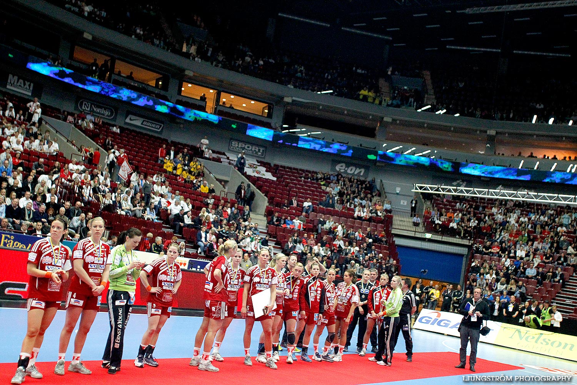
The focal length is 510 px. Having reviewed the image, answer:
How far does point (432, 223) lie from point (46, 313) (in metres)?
27.0

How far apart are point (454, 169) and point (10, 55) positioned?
25.3 metres

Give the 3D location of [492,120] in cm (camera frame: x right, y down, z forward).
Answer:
(1348, -474, 3362)

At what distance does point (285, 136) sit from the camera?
1260 inches

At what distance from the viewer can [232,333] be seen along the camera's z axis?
12094 mm

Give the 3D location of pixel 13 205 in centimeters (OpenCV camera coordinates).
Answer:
(-738, 34, 1368)

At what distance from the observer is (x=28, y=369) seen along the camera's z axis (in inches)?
219

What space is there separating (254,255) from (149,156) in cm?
951

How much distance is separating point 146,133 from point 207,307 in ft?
77.6

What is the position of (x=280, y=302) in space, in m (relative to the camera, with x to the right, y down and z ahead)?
(-0.14, 1.89, 8.71)

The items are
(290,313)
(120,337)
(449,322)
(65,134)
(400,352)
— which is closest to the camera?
(120,337)

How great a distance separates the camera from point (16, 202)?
1376cm

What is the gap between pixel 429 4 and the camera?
32.9m

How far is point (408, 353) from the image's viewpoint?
11.4 metres

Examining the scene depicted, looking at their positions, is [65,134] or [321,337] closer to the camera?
[321,337]

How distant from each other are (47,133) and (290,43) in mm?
23512

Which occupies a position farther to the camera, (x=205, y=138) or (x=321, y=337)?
(x=205, y=138)

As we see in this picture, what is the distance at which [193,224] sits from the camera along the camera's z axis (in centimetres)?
1973

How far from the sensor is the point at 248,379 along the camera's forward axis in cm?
707

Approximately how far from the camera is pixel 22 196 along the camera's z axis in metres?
14.6

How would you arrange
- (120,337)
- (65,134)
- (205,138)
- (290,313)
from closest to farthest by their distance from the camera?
(120,337)
(290,313)
(65,134)
(205,138)

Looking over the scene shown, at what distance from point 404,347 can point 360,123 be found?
2331 centimetres

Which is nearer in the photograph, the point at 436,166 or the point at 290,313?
the point at 290,313
